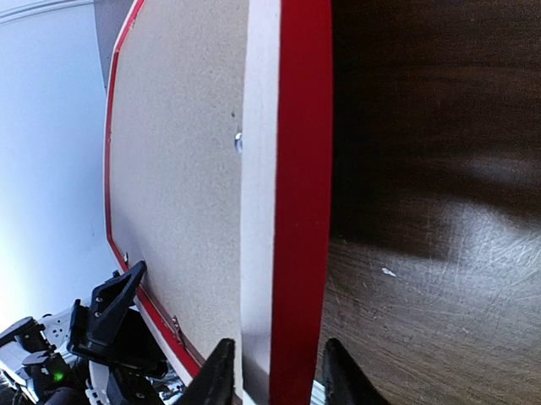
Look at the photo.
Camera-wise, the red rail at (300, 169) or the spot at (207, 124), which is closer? red rail at (300, 169)
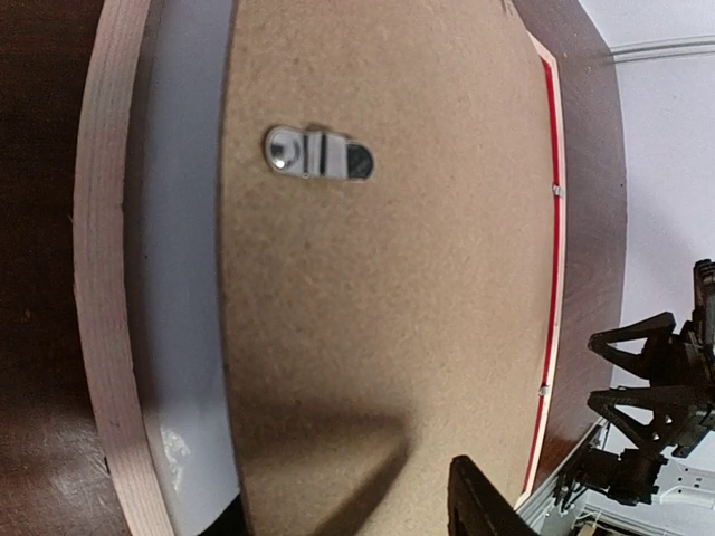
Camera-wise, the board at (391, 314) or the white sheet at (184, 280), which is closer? board
